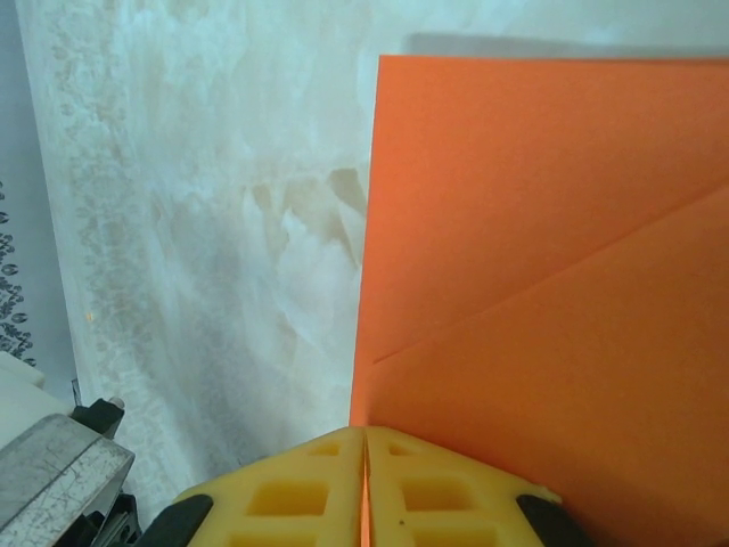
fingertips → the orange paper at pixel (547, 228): 0.059 meters.
